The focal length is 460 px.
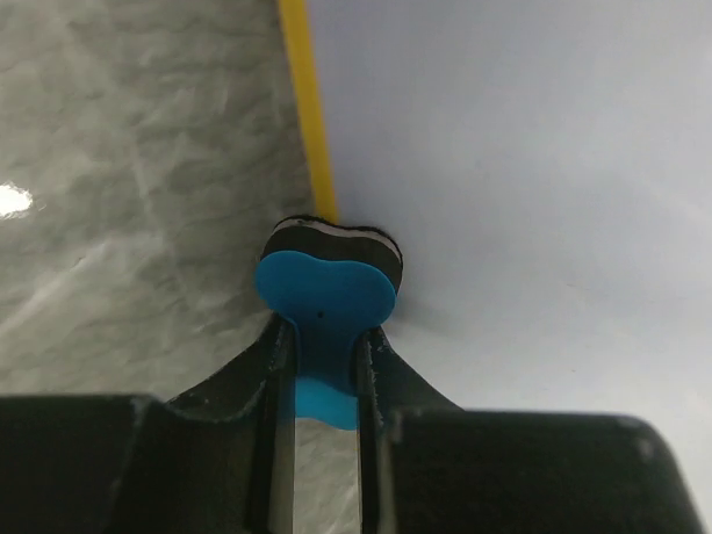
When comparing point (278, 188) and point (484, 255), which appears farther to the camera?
point (278, 188)

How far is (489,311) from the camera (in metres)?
0.117

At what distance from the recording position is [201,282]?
0.463ft

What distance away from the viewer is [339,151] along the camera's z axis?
0.136 m

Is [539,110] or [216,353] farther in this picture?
[216,353]

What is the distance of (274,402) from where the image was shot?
7.6 cm

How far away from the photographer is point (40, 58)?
0.097m

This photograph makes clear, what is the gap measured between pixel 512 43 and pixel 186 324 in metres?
0.121

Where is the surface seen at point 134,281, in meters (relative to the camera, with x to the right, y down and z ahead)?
(-0.065, 0.004, 0.132)

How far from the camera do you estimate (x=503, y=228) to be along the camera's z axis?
4.14 inches

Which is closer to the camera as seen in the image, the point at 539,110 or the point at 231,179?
the point at 539,110

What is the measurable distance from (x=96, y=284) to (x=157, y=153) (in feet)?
0.138

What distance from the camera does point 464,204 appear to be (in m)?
0.103

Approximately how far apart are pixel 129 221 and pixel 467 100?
0.302 ft

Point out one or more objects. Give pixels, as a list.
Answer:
- blue eraser [325, 288]

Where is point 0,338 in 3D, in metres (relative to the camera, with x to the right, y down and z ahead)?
(-0.098, 0.020, 0.123)

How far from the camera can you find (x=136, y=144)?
114mm

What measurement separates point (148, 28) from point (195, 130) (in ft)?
0.083
